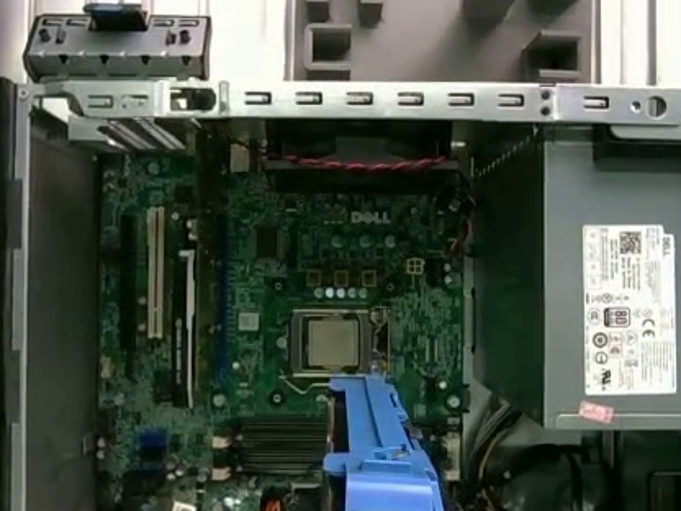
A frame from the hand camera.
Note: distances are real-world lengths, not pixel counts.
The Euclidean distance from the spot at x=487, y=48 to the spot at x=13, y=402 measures 36.4 centimeters.
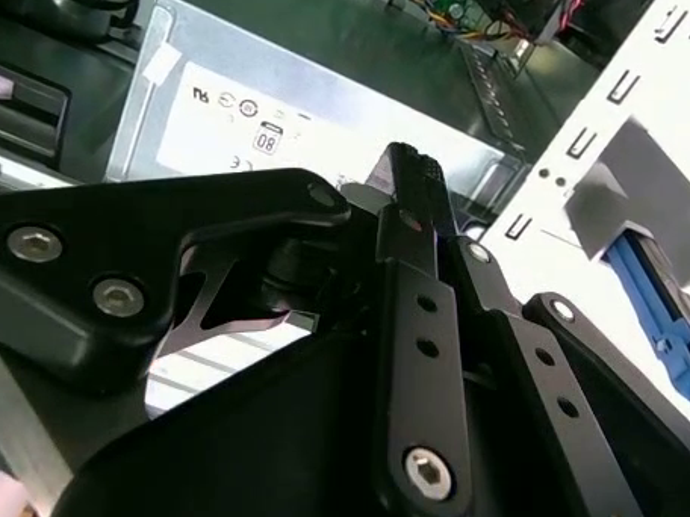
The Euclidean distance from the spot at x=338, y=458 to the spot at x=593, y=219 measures 36.0 centimeters.
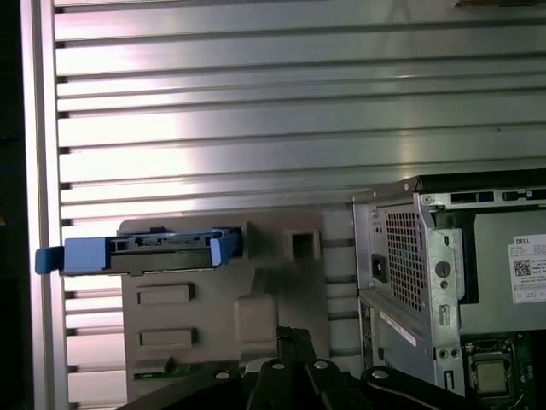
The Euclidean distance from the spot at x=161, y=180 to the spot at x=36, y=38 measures 21.6 centimeters.
